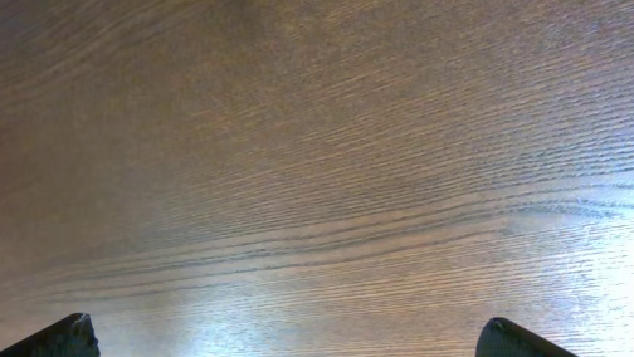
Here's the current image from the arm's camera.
What's the depth to pixel (406,215)?

Somewhere near 239mm.

Estimate the distance between the camera and pixel (339,21).

Depth: 214mm.

Let me know the depth of pixel (223,311).

Its depth is about 304mm.

Let me know the depth of pixel (296,133).

Estimated at 241mm.

How much farther into the scene does pixel (335,340) lie than pixel (596,275)?

Pixel (335,340) is 61mm farther back.

Pixel (596,275) to pixel (339,21), how far?

Around 189mm.

How far away from the viewer does pixel (561,157) sit?

It's 208mm away.

Between pixel (561,157) and pixel (223,311), what's the distance?

It comes to 241mm.

